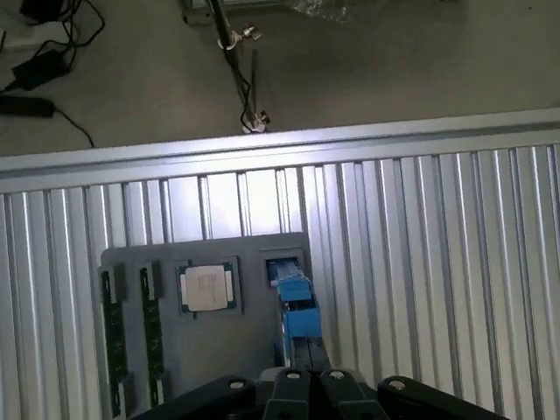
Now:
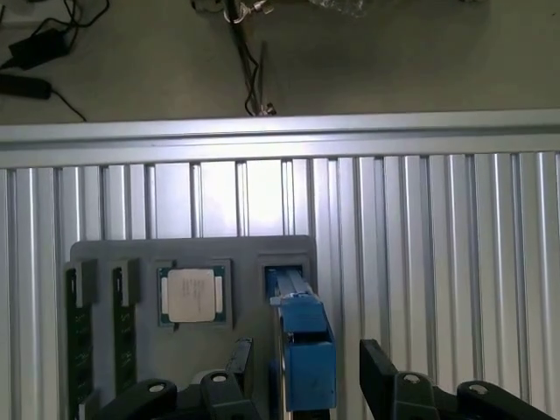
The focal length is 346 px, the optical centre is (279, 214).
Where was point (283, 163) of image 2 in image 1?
[276, 171]
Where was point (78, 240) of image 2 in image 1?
[107, 247]
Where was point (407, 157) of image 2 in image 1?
[382, 161]
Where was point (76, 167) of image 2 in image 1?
[101, 185]
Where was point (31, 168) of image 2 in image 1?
[63, 189]
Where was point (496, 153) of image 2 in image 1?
[458, 153]
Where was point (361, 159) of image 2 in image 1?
[343, 165]
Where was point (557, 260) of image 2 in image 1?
[515, 241]
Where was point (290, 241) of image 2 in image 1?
[286, 238]
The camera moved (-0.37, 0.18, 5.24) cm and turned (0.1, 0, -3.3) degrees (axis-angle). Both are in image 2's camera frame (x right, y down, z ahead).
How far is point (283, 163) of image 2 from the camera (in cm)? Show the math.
Same point in image 1: (276, 171)
Lens distortion: small
With the camera's turn undone = (276, 171) rotated by (-0.1, 0, 3.3) degrees = (278, 172)
Parallax in y = 172 − 163 = 9 px, too small to triangulate
Depth by eye ≈ 29.8 cm
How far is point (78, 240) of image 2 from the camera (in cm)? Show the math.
Same point in image 1: (107, 247)
Lens distortion: small
With the camera's turn undone = (107, 247) rotated by (-0.1, 0, 3.3) degrees = (105, 238)
Parallax in x = 105 − 78 = 27 px
Pixels from centre = 105 − 279 = -174 px
Depth = (focal length × move right − pixels from centre × move ahead) ÷ parallax = (346 × (-0.37) − (-174) × 5.24) ÷ 27 = (-128.02 − (-911.76)) ÷ 27 = 783.74 ÷ 27 = 29.0 cm
